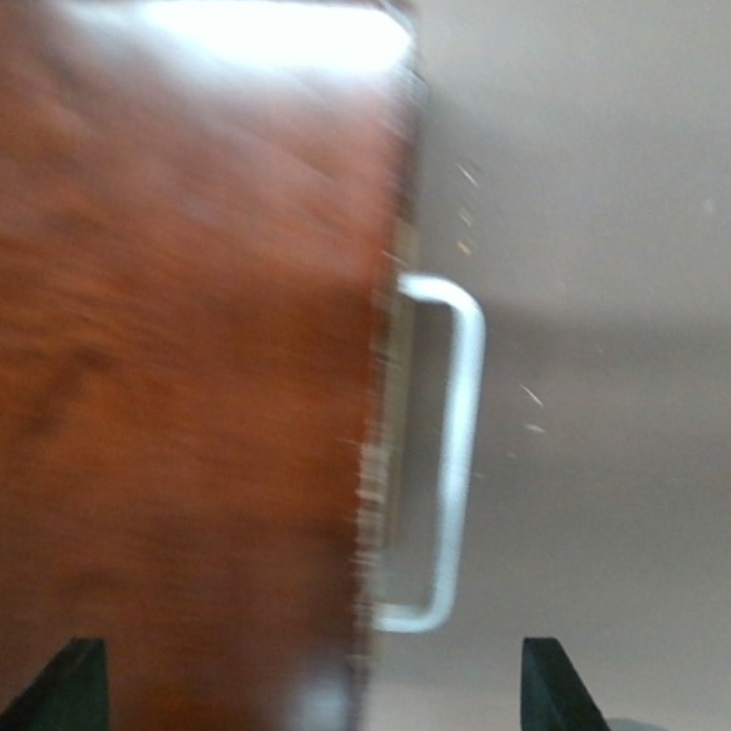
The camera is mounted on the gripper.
Do you know how far the fingertips are from the handle at (448, 453)? Tell me briefly.
311 millimetres, roughly.
gripper has to go left to reach the box at (80, 355)? True or false?
True.
In gripper-forward terms, how far away is the box at (80, 355) from the tips? Tell me briefly.
About 83 millimetres along the axis.
I'd like to know the vertical offset, gripper frame, from my fingers' line to the box at (80, 355). Tell me briefly.
It's 70 millimetres up.
